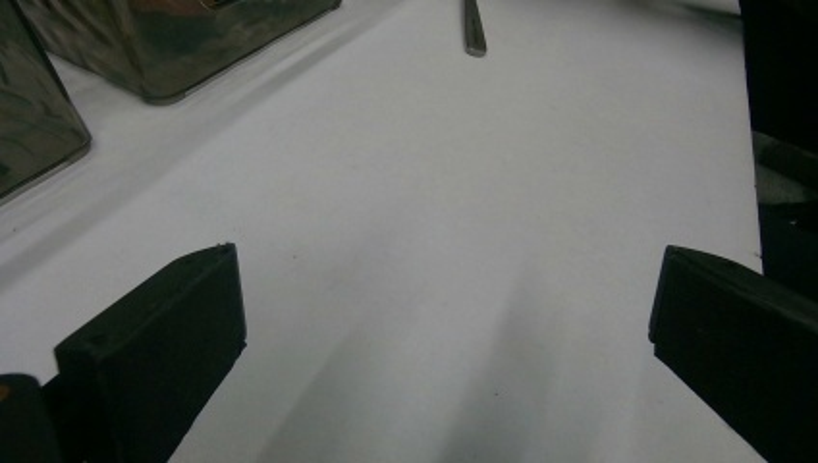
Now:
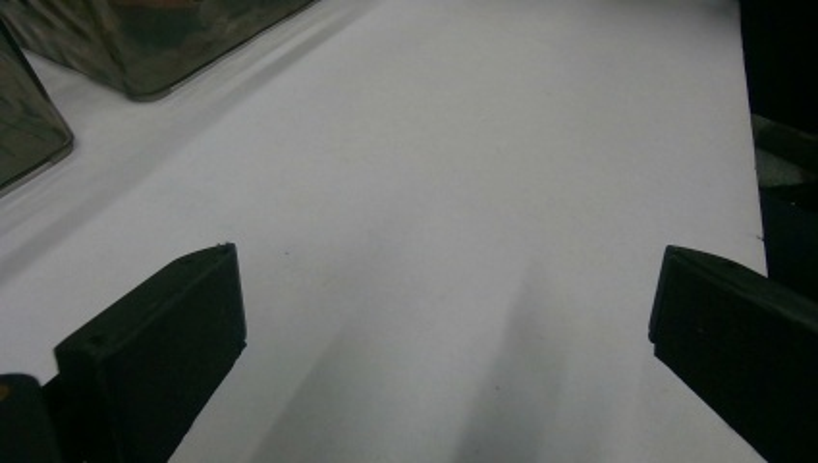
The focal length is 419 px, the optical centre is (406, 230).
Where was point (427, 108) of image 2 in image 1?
[434, 119]
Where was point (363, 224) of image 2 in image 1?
[369, 230]
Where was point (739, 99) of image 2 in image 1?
[741, 118]
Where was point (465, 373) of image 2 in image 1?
[466, 378]
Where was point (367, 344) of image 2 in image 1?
[371, 347]
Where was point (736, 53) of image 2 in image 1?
[738, 72]
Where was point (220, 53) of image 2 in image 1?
[234, 59]
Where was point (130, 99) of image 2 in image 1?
[146, 102]
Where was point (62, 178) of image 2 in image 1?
[79, 177]
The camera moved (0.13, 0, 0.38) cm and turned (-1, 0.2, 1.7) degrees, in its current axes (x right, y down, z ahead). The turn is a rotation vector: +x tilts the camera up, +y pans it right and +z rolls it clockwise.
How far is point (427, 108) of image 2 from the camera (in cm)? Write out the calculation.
Same point in image 1: (434, 119)
Lens distortion: small
Without the rotation = (434, 119) rotated by (1, -0.2, -1.7) degrees = (429, 110)
Shift in x = 429 - 427 = 2 px, too small to triangulate
Estimated depth: about 20.4 cm
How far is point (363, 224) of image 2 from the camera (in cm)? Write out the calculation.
Same point in image 1: (369, 230)
Lens distortion: small
Without the rotation = (369, 230) rotated by (1, -0.2, -1.7) degrees = (367, 224)
Shift in x = 367 - 363 = 4 px, too small to triangulate
Estimated depth: about 15.6 cm
